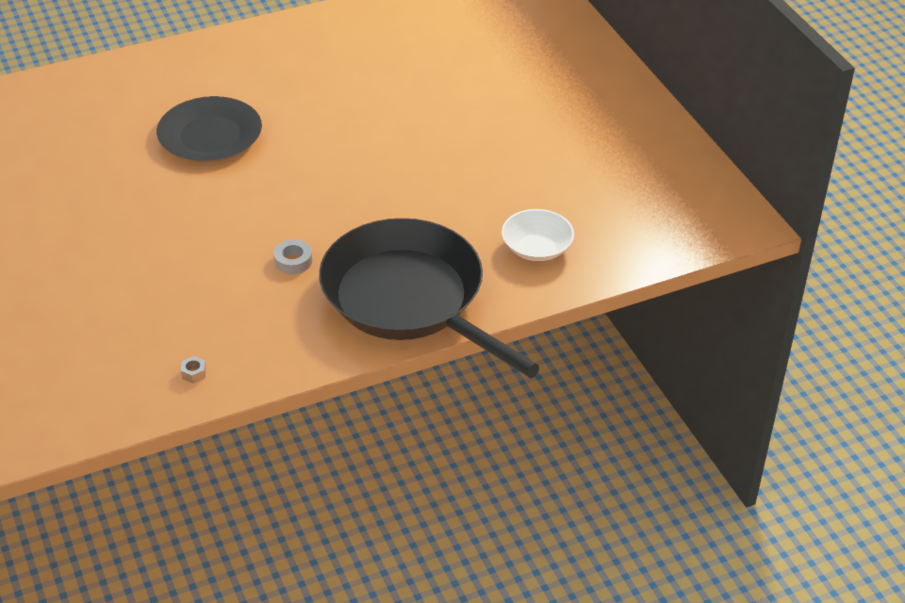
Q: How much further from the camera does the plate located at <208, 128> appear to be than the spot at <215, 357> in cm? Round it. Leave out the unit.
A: 37
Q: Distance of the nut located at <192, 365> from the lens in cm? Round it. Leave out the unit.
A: 221
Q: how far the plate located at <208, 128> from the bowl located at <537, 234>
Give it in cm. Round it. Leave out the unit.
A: 59
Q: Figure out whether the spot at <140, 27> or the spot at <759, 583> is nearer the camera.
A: spot at <759, 583>
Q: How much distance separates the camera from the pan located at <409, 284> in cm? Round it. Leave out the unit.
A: 234
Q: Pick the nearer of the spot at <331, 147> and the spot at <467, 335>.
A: spot at <467, 335>
